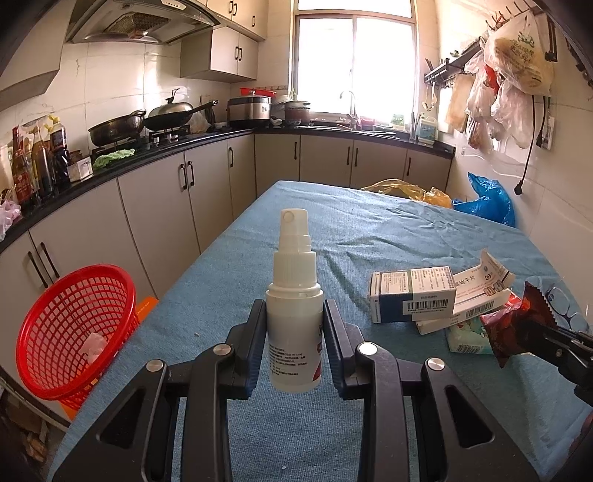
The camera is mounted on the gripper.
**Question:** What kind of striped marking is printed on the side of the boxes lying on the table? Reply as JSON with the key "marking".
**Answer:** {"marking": "barcode"}

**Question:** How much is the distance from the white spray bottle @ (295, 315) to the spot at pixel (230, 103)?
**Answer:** The 3D distance between the white spray bottle @ (295, 315) and the spot at pixel (230, 103) comes to 1800 millimetres.

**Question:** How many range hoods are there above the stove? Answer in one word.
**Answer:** One

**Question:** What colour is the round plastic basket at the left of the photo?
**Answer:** Bright red

